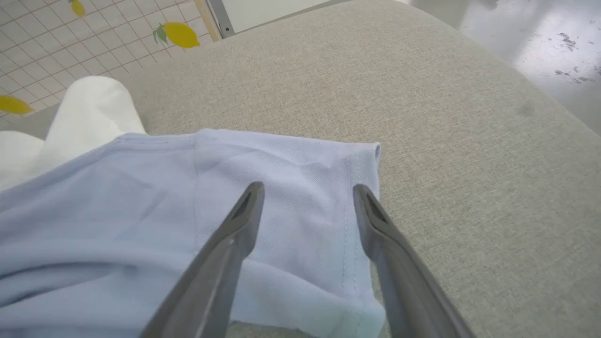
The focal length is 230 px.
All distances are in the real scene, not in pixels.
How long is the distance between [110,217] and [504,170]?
29.0 cm

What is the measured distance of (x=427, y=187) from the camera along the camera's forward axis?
0.163 m

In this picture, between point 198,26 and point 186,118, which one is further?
point 198,26

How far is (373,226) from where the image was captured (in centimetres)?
8.4

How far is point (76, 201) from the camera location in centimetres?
16.9

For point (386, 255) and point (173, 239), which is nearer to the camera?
point (386, 255)

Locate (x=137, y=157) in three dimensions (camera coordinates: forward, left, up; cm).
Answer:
(18.5, 13.2, 0.9)

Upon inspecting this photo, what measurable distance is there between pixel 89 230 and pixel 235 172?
11.3cm

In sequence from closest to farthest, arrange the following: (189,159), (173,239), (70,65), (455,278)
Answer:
1. (455,278)
2. (173,239)
3. (189,159)
4. (70,65)

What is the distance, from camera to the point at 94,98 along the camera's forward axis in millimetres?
191

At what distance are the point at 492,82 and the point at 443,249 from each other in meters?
0.173

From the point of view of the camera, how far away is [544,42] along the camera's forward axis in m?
0.747

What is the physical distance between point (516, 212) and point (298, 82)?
201 mm

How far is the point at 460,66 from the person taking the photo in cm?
22.4

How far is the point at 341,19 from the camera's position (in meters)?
0.298

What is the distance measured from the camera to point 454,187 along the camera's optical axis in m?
0.161

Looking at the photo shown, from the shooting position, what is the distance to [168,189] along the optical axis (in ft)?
0.563

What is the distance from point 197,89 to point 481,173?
272mm

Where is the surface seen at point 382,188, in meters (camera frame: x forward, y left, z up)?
(0.165, -0.059, -0.015)

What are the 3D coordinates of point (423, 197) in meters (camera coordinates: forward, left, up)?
(0.159, -0.085, -0.021)

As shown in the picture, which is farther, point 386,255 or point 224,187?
point 224,187

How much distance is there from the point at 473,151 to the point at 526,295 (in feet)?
0.321

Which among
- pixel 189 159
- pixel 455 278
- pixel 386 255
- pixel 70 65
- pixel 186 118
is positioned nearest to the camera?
pixel 386 255
